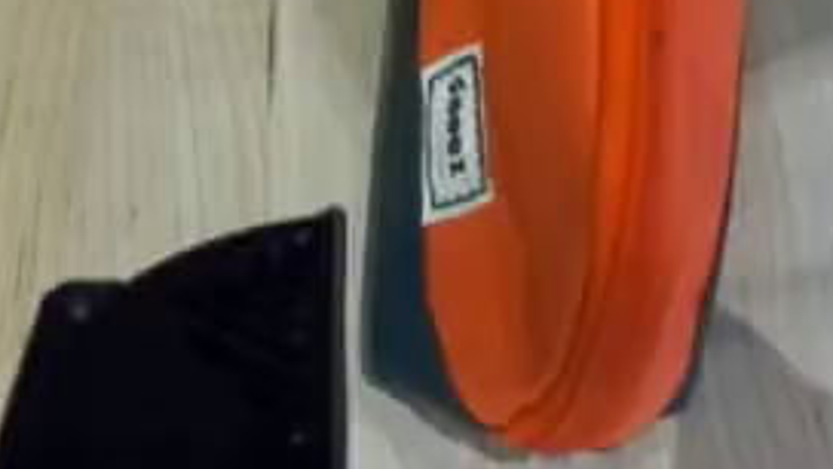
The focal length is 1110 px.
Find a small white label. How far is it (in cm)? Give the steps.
Location: (460, 188)
Endpoints: (457, 50), (457, 216)
Span in the image = 216 − 50 = 166 px
Real span ≈ 3.6 cm
Depth = focal length × real span ÷ span in the image = 1110 × 3.6 ÷ 166 = 24.1 cm
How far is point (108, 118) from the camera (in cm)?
28.8
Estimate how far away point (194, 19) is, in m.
0.301
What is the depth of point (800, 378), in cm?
27.5
